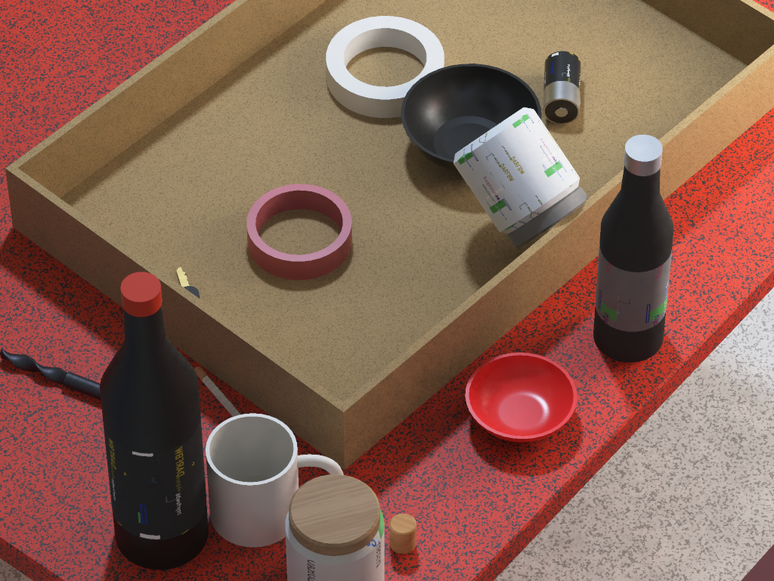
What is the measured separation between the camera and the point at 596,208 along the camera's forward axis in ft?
9.316

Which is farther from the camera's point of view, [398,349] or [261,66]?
[261,66]

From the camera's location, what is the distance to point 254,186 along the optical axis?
294.3cm

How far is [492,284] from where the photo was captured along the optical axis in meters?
2.770

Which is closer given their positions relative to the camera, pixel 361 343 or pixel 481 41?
pixel 361 343

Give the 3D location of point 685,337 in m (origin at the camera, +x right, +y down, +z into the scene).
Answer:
(0.254, 0.040, 2.830)

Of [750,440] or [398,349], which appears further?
[750,440]

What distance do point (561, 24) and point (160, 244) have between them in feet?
1.486

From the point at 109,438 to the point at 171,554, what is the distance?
136mm

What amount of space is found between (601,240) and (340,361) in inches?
9.86

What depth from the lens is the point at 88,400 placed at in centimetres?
278.5

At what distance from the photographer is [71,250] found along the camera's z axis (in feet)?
9.381

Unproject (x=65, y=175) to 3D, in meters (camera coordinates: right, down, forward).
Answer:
(-0.283, -0.101, 2.921)

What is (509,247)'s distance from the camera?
9.498ft

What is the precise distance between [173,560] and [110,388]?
196 mm

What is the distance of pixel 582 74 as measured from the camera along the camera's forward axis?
303.5cm

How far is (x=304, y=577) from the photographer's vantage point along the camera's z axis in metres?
2.596
